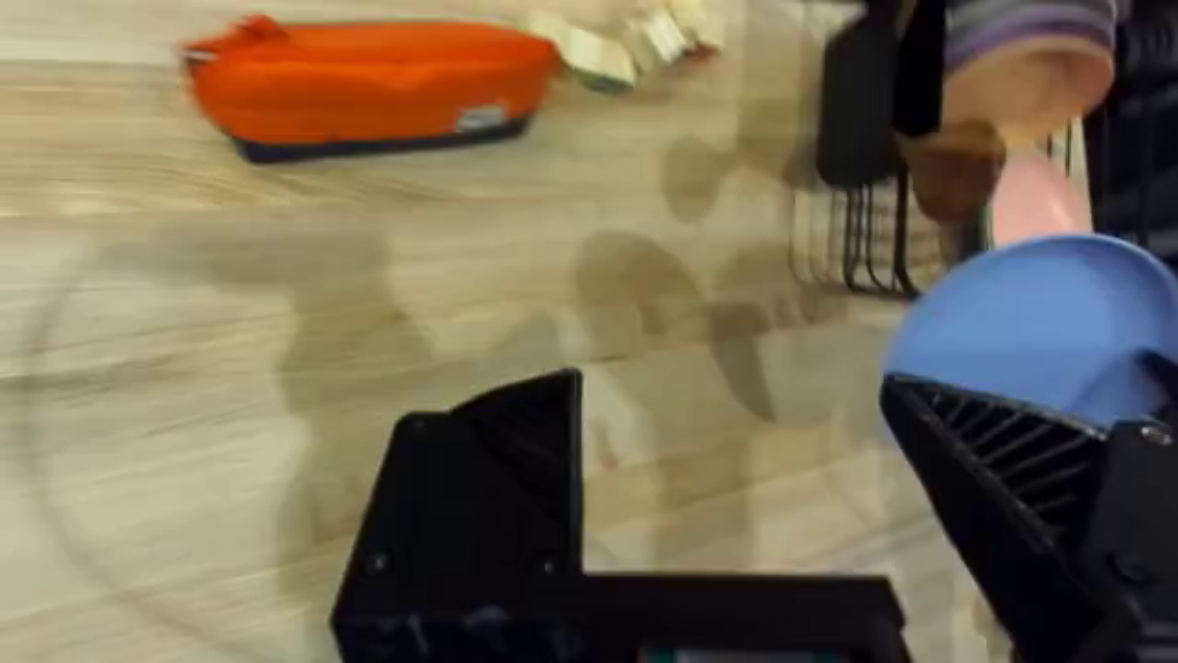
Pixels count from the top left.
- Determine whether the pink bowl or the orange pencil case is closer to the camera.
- That would be the orange pencil case.
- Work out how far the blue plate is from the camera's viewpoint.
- Its depth is about 39.8cm.
